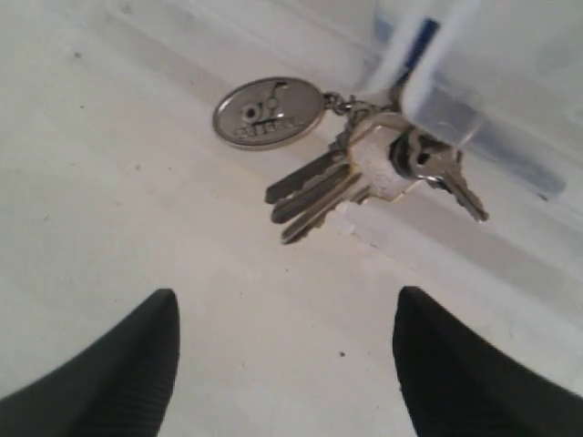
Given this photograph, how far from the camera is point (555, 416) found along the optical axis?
0.213 feet

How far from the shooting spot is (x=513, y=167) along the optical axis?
0.764 feet

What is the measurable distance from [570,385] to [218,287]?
0.587 feet

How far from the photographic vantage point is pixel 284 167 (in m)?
0.243

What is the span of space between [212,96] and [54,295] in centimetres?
13.7

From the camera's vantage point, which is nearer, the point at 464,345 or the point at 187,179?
the point at 464,345

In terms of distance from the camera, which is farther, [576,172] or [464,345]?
[576,172]

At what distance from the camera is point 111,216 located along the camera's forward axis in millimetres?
247

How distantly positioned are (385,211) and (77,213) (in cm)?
16.7

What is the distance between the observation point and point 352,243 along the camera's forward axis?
9.24 inches

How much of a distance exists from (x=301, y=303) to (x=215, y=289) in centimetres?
4.6

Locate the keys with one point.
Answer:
[355, 177]

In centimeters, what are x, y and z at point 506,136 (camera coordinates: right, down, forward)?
(11.2, -3.2, 23.5)

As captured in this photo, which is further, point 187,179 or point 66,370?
point 187,179

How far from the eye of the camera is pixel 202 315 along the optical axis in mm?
235

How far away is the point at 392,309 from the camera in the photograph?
0.750ft

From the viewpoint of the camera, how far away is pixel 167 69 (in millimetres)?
256

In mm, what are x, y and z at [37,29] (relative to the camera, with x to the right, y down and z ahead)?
(-147, -99, 264)
